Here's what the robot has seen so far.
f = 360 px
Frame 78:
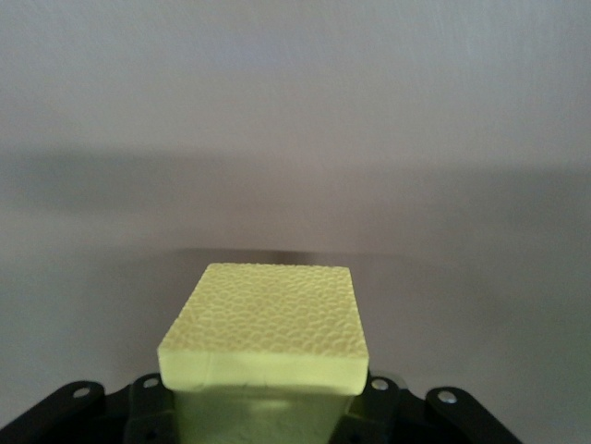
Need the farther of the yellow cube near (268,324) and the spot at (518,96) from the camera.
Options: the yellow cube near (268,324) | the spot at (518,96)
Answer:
the spot at (518,96)
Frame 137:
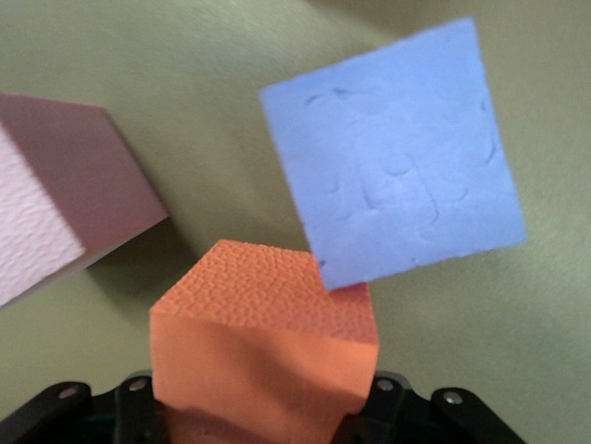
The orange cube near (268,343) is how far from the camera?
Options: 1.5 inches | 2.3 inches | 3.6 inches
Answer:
3.6 inches
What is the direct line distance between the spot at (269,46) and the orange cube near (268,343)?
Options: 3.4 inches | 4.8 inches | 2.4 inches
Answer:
4.8 inches
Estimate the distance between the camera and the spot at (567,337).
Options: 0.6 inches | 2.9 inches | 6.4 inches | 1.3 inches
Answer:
6.4 inches
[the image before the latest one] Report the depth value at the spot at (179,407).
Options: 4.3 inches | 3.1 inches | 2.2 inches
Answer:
4.3 inches
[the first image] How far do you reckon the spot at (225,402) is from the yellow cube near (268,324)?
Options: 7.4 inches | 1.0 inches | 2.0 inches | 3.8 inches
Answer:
1.0 inches
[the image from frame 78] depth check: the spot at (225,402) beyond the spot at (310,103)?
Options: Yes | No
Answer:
No
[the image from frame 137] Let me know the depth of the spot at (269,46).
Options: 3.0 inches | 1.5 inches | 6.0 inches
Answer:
6.0 inches
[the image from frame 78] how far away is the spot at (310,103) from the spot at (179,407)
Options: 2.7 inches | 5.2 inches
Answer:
5.2 inches
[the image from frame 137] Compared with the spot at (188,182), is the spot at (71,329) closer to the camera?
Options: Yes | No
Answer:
No
